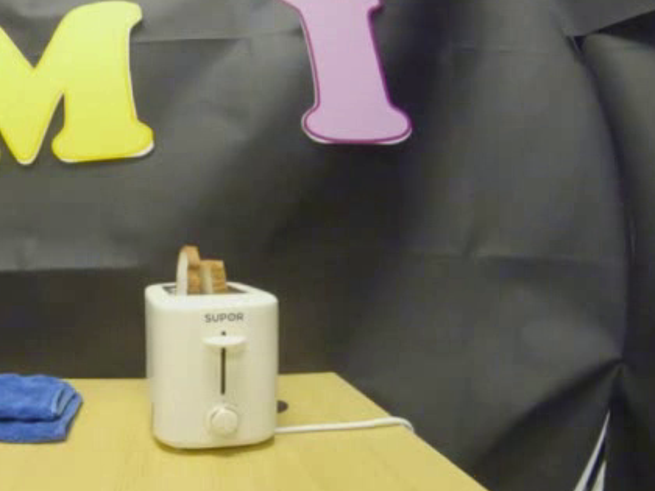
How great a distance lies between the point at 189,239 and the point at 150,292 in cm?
13.0

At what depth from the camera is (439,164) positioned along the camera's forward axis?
2.374ft

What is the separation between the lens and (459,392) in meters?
0.728

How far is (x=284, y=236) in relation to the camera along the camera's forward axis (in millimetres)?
697

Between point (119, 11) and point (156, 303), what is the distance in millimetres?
568

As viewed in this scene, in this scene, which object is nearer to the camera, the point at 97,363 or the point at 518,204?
the point at 97,363

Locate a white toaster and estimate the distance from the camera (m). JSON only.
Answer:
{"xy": [209, 362], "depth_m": 0.438}

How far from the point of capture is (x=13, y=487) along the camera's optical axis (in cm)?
30.2

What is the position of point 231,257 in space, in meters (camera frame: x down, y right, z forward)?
(0.020, -0.133, 0.682)

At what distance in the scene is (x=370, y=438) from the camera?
0.503 meters

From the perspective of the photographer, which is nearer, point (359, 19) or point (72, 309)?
point (72, 309)

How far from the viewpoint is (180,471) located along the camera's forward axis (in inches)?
15.25

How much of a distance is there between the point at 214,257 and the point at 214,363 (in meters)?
0.265

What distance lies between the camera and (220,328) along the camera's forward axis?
44.1 cm

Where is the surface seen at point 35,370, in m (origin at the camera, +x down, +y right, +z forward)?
(0.209, -0.427, 0.618)

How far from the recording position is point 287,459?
43.6cm

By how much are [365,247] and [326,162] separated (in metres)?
0.141
